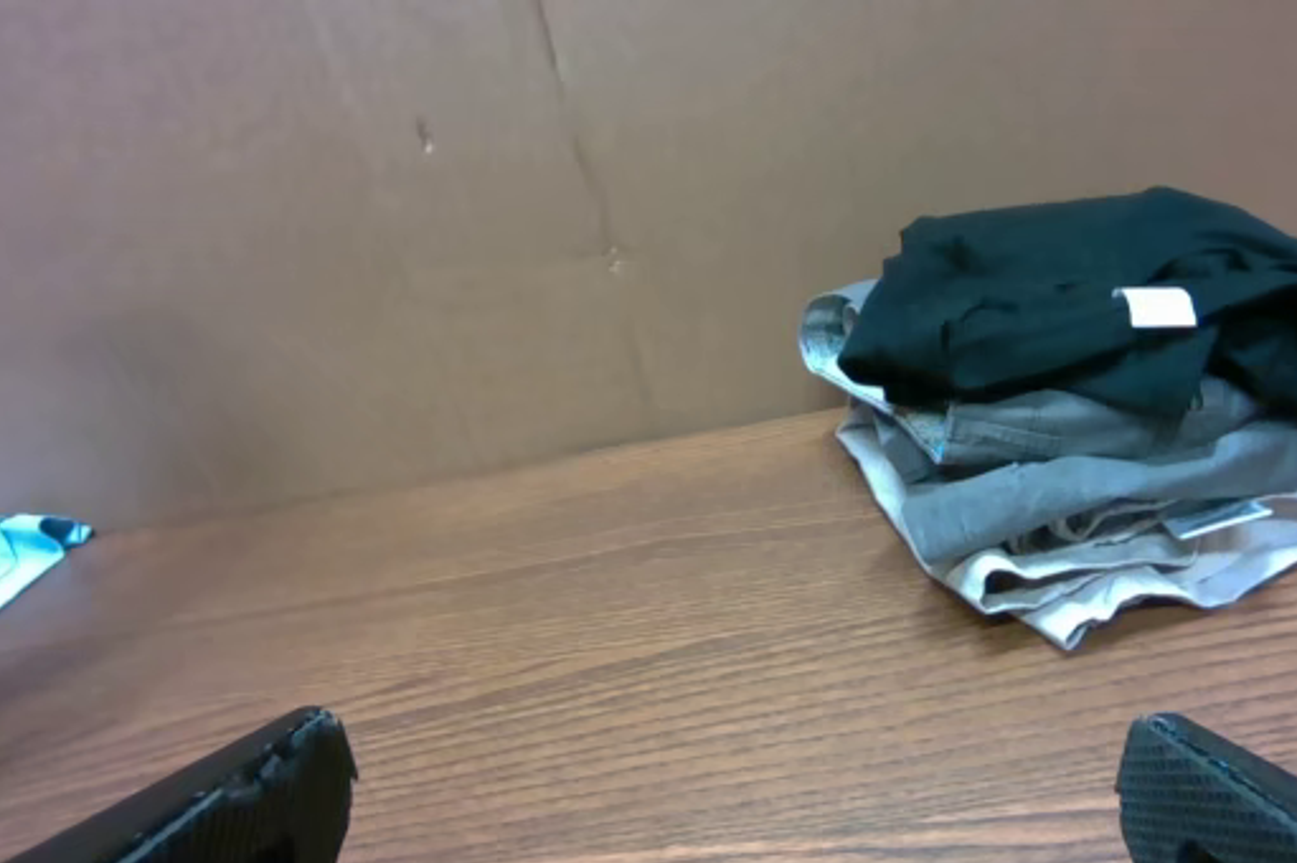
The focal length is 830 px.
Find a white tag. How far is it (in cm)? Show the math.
Location: (1161, 303)
Edge pixels: (1128, 307), (1191, 307)
Apparent size = 1191 - 1128 = 63 px
Actual size ≈ 2.6 cm
Distance from the camera = focal length · actual size / apparent size = 830 · 2.6 / 63 = 34.3 cm
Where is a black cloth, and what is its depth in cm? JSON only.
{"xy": [991, 316], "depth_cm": 37.3}
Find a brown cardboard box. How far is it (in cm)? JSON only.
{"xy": [366, 242], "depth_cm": 58.6}
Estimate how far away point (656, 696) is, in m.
0.382
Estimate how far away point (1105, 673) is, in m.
0.338
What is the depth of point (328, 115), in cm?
54.9
